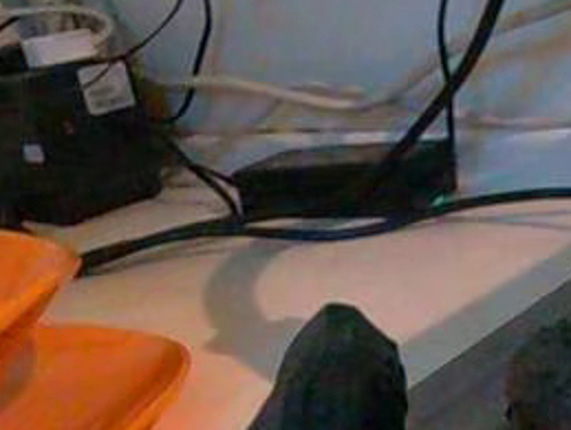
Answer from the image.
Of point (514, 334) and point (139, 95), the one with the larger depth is point (139, 95).
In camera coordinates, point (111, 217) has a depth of 626 mm.
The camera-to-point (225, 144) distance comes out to 627 mm.
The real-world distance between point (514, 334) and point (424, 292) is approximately 65 mm.
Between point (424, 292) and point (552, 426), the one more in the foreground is point (552, 426).
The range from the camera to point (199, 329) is 380 mm.
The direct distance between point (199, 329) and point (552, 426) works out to 308 mm.
